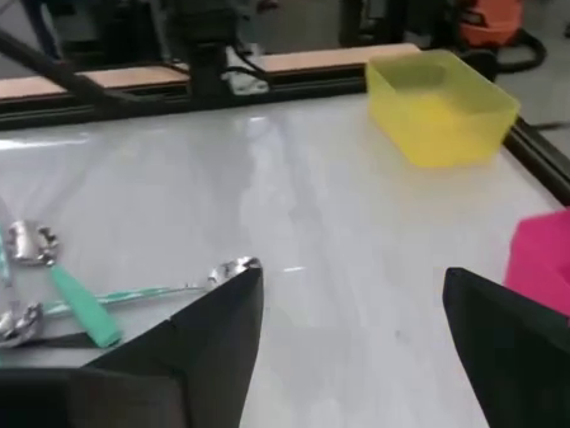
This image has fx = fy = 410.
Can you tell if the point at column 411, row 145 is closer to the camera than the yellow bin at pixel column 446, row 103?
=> yes
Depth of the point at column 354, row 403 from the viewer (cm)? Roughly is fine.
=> roughly 28 cm
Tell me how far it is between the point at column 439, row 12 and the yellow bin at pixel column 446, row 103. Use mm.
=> roughly 2595 mm
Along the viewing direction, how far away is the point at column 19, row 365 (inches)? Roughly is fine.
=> roughly 12 in
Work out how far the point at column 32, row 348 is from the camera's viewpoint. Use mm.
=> roughly 326 mm
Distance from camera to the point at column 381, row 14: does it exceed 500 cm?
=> no
